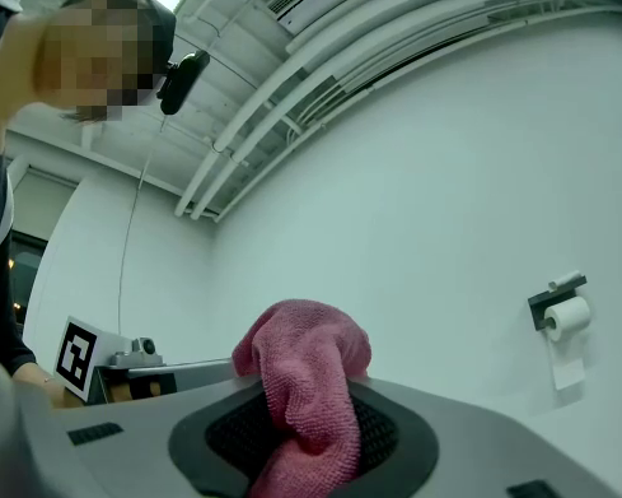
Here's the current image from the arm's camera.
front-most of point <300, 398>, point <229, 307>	point <300, 398>
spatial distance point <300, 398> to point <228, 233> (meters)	1.93
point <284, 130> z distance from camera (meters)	1.64
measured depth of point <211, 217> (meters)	2.02
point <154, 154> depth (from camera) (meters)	1.52
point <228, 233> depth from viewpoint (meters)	1.81
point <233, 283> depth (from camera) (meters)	1.44
